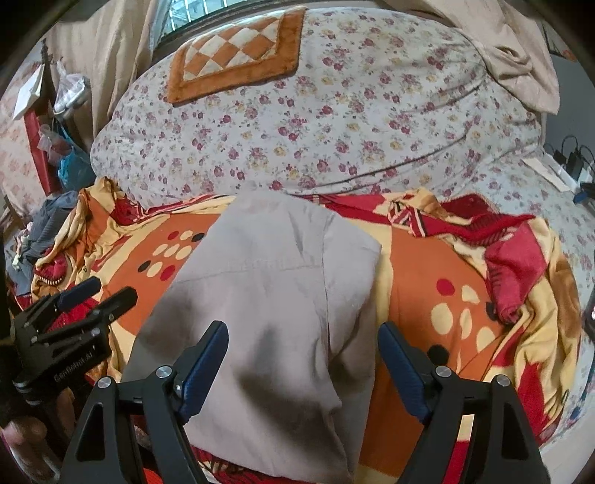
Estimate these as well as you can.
Measured from the camera, the spot at <365, 384> is 0.153 m away.
The spot at <365, 384> and the spot at <169, 226> are 0.511 m apart.
Of the spot at <385, 411> and the spot at <289, 162>, the camera is closer to the spot at <385, 411>.
Going straight from the spot at <298, 384> to the spot at <466, 273> covers 0.287 m.
The depth of the spot at <169, 226> exceeds that of the spot at <298, 384> by 0.351 m.
The spot at <446, 320> is at a depth of 0.212 m.
